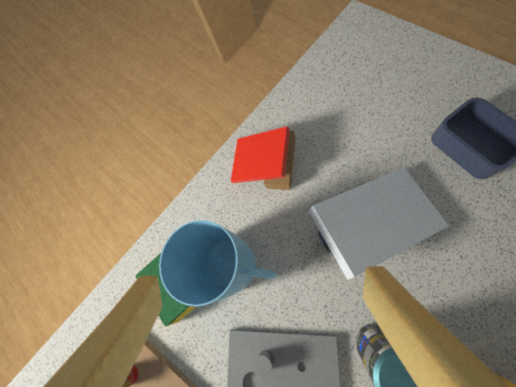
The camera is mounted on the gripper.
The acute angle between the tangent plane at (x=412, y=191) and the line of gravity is 69°.
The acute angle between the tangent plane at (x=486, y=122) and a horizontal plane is 90°.
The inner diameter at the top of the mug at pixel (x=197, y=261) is 4 inches.
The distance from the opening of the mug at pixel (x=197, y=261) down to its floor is 5 inches.
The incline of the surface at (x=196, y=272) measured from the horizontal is 85°.
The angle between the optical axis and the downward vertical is 21°.
